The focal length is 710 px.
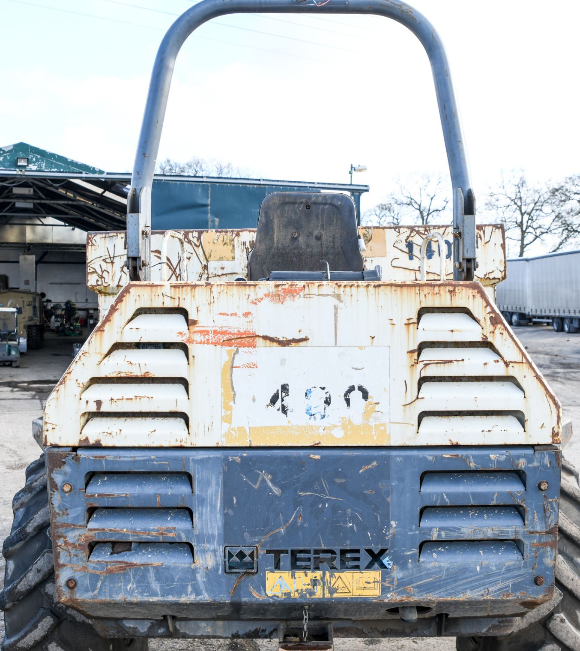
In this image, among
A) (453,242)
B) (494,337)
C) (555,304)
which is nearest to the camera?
(494,337)

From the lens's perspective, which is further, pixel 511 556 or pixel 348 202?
pixel 348 202

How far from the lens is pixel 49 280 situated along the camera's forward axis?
3904 centimetres

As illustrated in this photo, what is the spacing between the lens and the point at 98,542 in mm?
2568

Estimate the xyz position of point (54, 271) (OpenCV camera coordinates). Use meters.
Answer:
(-12.88, -2.93, 39.04)

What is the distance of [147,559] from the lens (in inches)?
99.8

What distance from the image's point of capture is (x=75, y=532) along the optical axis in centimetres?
255

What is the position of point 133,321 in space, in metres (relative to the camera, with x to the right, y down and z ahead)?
(-0.55, -0.02, 2.49)

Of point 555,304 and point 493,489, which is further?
point 555,304

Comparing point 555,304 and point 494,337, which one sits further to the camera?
point 555,304

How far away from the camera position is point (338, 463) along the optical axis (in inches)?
98.3

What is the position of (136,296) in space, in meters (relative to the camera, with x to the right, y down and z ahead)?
(-0.53, -0.10, 2.47)

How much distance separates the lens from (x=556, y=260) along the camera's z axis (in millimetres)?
31855

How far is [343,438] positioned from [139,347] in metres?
0.78

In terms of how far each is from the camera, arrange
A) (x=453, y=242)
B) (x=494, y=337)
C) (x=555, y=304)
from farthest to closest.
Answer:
(x=555, y=304) > (x=453, y=242) > (x=494, y=337)

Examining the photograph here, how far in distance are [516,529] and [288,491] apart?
2.68 ft

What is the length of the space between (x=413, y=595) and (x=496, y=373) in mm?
846

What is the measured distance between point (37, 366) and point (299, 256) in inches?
716

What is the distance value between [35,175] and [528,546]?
703 inches

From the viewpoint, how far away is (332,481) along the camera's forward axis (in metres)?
2.50

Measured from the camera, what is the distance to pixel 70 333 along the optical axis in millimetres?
32930

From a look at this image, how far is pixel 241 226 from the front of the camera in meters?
15.5

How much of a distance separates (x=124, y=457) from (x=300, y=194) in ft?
6.01
